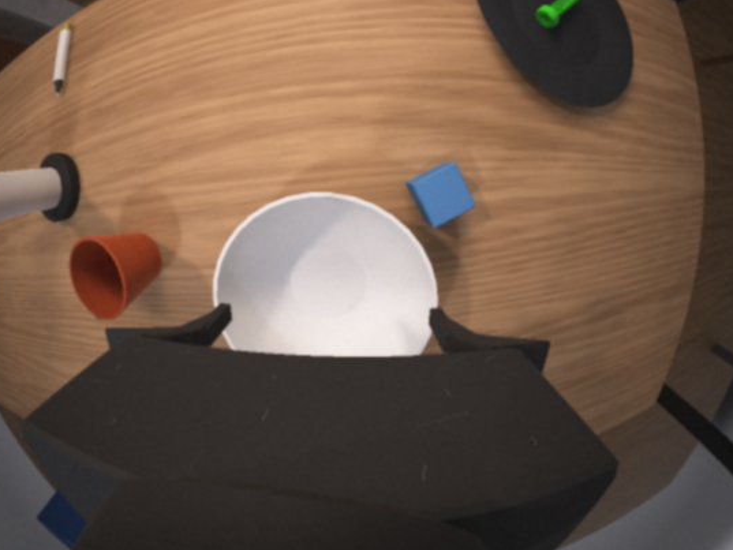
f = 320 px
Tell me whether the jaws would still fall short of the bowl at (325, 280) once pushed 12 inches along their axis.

no

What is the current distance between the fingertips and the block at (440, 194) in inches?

~6.0 inches

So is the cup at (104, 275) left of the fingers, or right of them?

left

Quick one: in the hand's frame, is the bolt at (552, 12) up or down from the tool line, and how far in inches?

up by 9.9 inches

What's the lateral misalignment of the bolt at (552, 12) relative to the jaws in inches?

right by 8.6 inches

